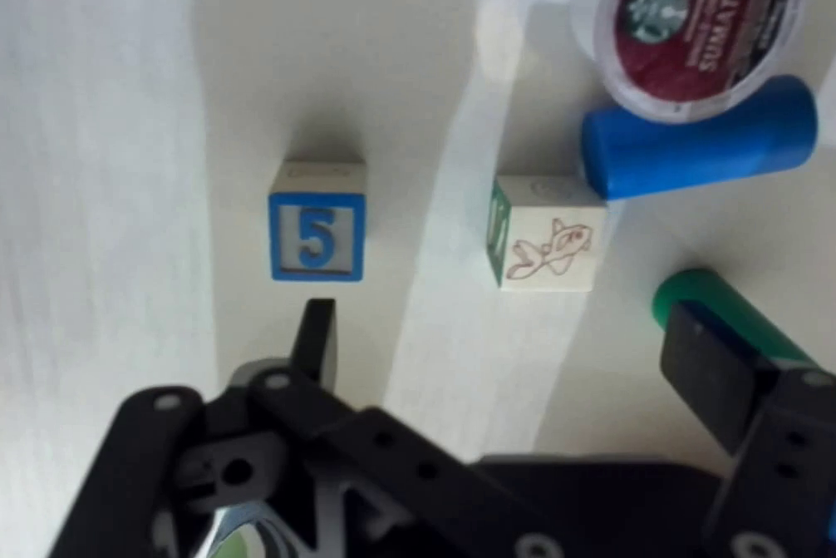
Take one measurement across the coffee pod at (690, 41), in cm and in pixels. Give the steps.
Actual size ≈ 4.7 cm
Endpoints: (592, 41), (787, 41)
Size in pixels = 787 - 592 = 195 px
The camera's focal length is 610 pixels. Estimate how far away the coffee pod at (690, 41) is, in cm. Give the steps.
Distance from the camera = focal length × actual size / size in pixels = 610 × 4.7 / 195 = 14.7 cm
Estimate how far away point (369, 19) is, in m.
0.186
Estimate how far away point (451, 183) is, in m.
0.210
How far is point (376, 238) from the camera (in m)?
0.219
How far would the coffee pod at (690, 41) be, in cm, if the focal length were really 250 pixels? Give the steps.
Distance from the camera = focal length × actual size / size in pixels = 250 × 4.7 / 195 = 6.0 cm
